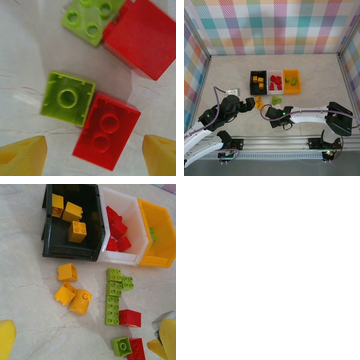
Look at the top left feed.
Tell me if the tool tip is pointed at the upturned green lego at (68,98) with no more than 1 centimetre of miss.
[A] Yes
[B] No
B
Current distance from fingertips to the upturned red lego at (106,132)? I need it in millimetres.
13 millimetres
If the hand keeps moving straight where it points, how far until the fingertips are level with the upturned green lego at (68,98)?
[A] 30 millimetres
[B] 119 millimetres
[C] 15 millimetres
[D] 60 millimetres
A
